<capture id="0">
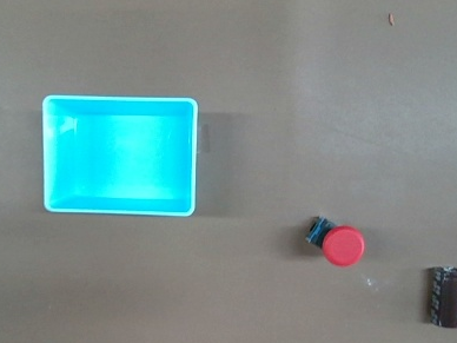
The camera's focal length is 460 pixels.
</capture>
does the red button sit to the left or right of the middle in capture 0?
Right
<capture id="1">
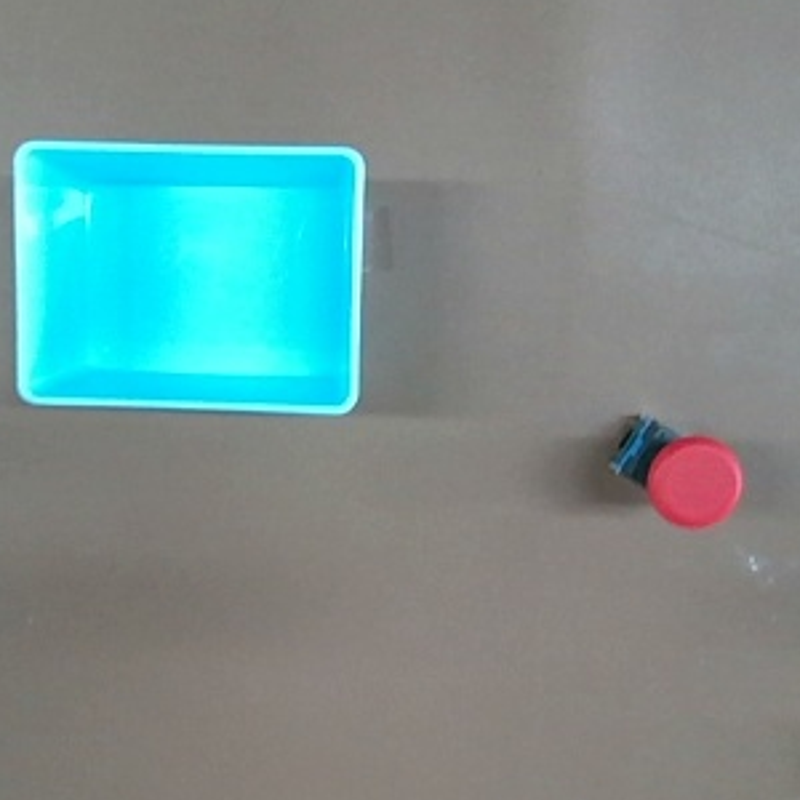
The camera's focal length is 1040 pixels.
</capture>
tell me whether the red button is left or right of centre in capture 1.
Right
